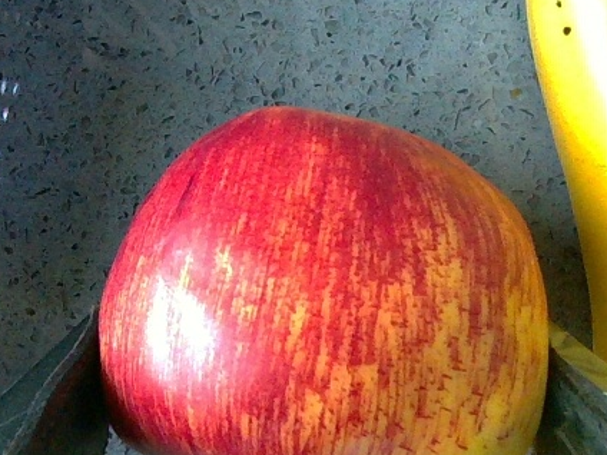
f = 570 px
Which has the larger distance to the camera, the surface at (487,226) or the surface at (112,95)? surface at (112,95)
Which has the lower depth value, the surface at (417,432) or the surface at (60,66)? surface at (417,432)
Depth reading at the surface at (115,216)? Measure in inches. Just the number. 5.7
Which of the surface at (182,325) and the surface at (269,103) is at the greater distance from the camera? surface at (269,103)
